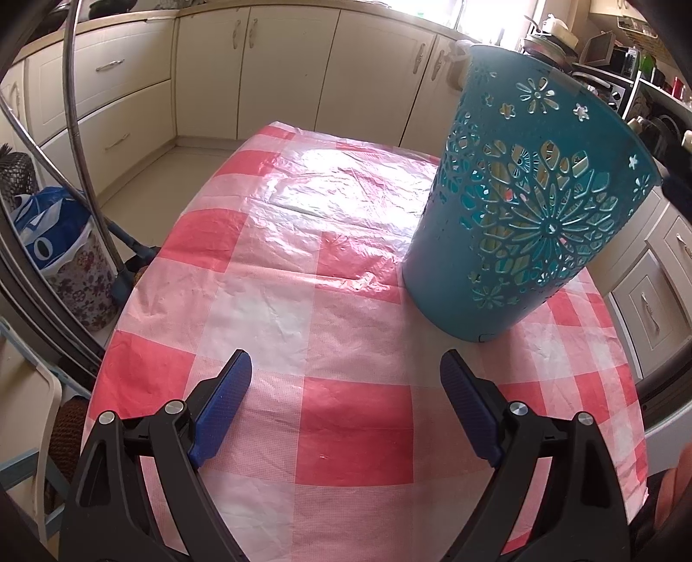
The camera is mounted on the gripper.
What's the depth of the point at [146, 330] in this frame?
A) 17.2 centimetres
B) 11.4 centimetres
C) 25.9 centimetres
D) 39.0 centimetres
-> B)
If I'm looking through this camera, how far away is the point at [173, 228]?
A) 9.4 centimetres
B) 28.8 centimetres
C) 16.4 centimetres
-> C)
What's the camera depth reading for the checked tablecloth at [302, 302]?
A) 15.3 centimetres
B) 7.3 centimetres
-> A)
The point at [305, 117] or the point at [500, 101]: which one is farther away from the camera?
A) the point at [500, 101]
B) the point at [305, 117]
-> B)
